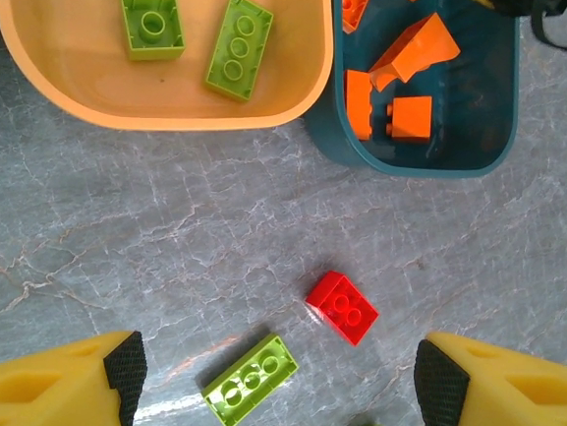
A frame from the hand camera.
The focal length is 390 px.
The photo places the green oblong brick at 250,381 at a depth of 27.1 centimeters.
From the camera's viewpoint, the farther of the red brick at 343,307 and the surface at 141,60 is the red brick at 343,307.
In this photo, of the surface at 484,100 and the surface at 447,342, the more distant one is the surface at 484,100.
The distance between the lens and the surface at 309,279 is 29.7 centimeters.
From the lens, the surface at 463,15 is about 32.5 centimeters away.
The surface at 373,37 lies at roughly 31.4 centimeters from the camera.
